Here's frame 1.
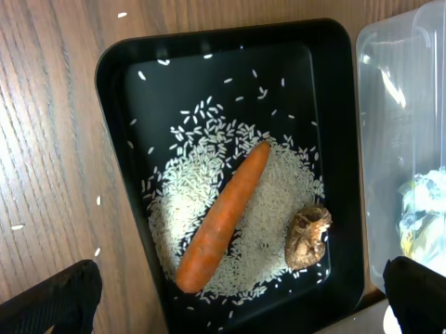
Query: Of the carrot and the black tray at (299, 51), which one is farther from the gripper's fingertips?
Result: The black tray.
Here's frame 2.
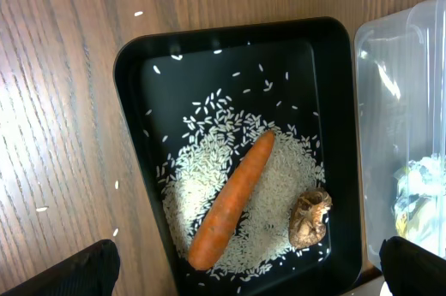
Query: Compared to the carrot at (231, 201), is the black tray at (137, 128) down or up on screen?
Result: Up.
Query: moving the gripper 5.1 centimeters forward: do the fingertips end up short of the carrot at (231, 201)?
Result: Yep.
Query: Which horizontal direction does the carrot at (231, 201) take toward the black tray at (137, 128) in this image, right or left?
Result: Left.
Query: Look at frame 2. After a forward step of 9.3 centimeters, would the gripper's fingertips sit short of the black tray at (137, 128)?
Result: Yep.
